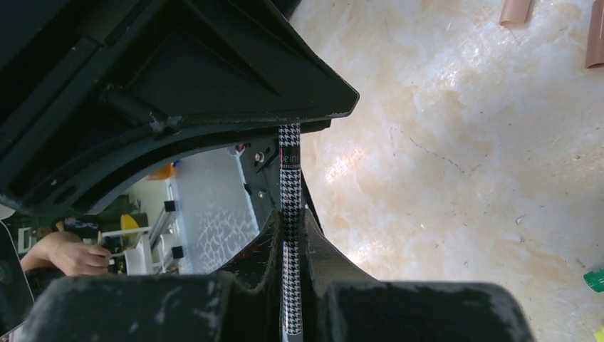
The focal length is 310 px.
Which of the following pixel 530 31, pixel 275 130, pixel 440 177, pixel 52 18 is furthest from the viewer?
pixel 440 177

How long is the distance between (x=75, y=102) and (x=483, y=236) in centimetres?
22.0

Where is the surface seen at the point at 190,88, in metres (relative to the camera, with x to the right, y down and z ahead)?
(-0.039, -0.030, 0.108)

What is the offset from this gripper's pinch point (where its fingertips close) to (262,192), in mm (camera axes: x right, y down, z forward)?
(-49, 4, 260)

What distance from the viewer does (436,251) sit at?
0.223 m

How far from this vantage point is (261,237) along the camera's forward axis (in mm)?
109

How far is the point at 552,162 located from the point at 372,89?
0.140 m

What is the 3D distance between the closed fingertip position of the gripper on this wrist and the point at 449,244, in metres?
0.130

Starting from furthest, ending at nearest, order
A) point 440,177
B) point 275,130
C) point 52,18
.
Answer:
point 440,177 > point 275,130 > point 52,18

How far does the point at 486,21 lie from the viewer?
18.7cm

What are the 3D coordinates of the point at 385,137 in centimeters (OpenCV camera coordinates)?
(6.9, -2.9, 25.4)

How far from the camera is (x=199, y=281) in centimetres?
3.4

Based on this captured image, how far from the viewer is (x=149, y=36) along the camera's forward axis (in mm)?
96

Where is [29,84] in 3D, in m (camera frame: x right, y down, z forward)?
(-0.075, -0.025, 0.084)

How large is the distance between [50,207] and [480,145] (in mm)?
216

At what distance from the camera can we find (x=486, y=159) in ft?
0.632

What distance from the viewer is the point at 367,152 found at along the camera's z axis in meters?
0.271

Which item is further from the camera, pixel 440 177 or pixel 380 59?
pixel 380 59

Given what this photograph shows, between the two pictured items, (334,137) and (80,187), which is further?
(334,137)

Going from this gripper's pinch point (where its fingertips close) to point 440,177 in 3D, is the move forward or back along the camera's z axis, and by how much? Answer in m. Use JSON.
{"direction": "forward", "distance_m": 0.068}

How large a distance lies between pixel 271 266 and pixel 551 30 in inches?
7.52

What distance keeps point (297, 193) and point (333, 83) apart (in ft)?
0.167

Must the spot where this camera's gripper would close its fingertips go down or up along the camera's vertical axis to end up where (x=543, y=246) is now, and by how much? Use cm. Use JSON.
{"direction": "down", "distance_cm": 2.1}

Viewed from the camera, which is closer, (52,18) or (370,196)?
(52,18)

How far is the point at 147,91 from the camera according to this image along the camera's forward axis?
0.335 feet

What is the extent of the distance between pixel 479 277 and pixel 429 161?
84 mm

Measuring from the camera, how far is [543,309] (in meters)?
0.172
